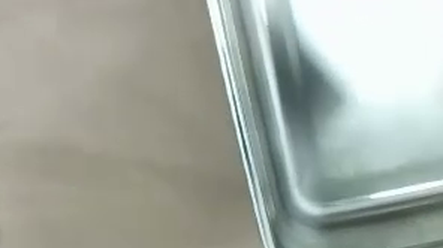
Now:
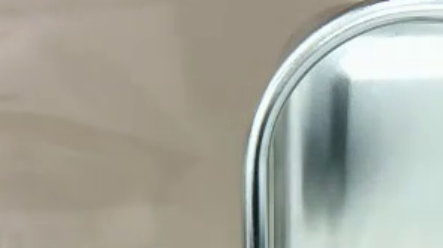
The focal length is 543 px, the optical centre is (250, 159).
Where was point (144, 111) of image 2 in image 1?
[177, 130]
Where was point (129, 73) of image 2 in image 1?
[150, 81]
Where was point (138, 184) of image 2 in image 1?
[180, 225]
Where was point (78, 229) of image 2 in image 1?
out of view
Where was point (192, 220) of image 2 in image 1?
out of view
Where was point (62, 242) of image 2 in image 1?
out of view
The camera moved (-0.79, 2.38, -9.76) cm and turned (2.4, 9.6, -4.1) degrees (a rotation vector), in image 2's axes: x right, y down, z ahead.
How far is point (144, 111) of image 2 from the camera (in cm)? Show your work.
In image 1: (177, 130)
Lens distortion: small
Without the rotation = (177, 130) rotated by (-2.4, -9.6, 4.1) degrees = (83, 143)
Disparity in x = 83 - 144 = -61 px
Pixels from centre = 83 - 250 = -167 px
Depth = (focal length · move right - pixels from centre · move ahead) / disparity = (543 · (-0.79) - (-167) · (-9.76)) / (-61) = (-428.97 - 1629.92) / (-61) = -2058.89 / (-61) = 33.8 cm
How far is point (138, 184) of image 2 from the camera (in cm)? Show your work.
In image 1: (180, 225)
Lens distortion: small
Without the rotation = (180, 225) rotated by (-2.4, -9.6, 4.1) degrees = (78, 242)
Disparity in x = 78 - 138 = -60 px
Pixels from centre = 78 - 250 = -172 px
Depth = (focal length · move right - pixels from centre · move ahead) / disparity = (543 · (-0.79) - (-172) · (-9.76)) / (-60) = (-428.97 - 1678.72) / (-60) = -2107.69 / (-60) = 35.1 cm
